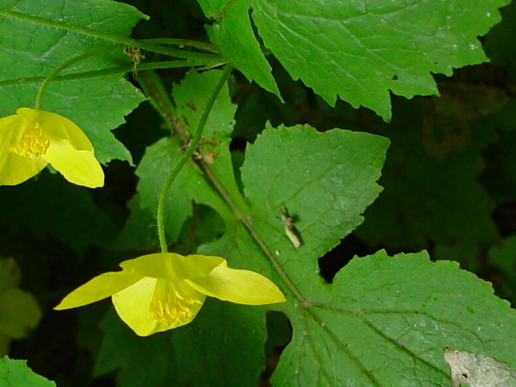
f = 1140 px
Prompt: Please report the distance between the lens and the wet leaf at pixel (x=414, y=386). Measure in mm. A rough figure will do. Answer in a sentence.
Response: I'd say 161 mm.

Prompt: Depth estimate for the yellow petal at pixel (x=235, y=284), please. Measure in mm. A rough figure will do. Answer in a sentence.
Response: I'd say 150 mm.

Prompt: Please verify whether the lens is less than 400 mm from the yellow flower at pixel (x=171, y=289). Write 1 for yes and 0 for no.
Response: 1

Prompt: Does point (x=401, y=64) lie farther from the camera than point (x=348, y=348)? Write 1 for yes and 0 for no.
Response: 0

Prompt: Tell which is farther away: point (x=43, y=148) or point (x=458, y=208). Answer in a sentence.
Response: Point (x=458, y=208) sits farther back.

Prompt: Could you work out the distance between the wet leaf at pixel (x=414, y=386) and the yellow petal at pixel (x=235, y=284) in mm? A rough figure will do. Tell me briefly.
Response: 31 mm

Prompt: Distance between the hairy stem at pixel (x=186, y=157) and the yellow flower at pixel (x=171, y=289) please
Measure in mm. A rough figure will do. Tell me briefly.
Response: About 22 mm apart.

